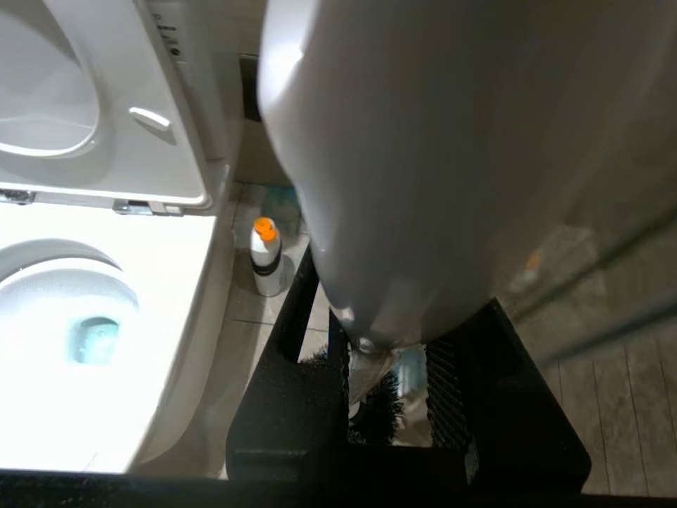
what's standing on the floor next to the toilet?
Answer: A white bottle with an orange cap and a dark band is standing on the floor next to the toilet.
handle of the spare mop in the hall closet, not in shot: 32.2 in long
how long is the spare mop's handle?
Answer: 32.2 in
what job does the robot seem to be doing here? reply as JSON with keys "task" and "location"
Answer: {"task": "cleaning the toilet", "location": "bathroom"}
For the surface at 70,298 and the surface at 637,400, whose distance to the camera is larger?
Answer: surface at 637,400
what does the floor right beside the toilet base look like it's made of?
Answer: It looks like light-coloured tile with visible grout lines.
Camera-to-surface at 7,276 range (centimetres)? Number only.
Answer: 67.2
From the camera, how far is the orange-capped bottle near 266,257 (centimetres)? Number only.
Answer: 88.4
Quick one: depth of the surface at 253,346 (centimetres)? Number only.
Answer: 101.7
